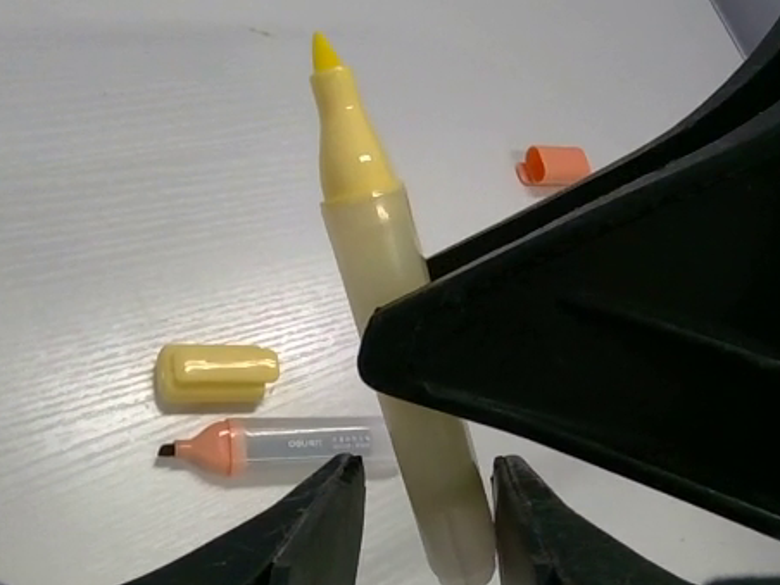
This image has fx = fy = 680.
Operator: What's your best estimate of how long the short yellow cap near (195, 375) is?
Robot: 46 mm
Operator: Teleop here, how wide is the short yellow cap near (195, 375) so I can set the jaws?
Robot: 22 mm
